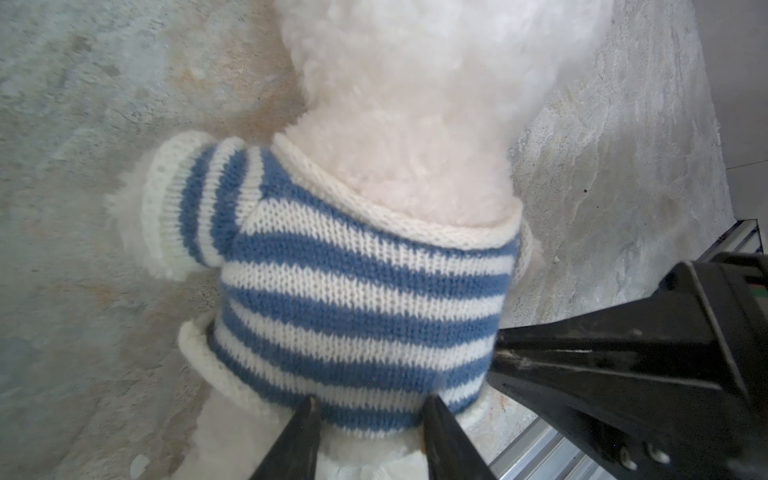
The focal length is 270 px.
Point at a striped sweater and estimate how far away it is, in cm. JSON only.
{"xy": [358, 315], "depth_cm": 8.1}
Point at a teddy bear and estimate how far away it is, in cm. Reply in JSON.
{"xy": [361, 231], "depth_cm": 7.8}
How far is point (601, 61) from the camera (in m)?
0.271
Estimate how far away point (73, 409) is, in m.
0.114
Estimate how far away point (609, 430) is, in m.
0.118
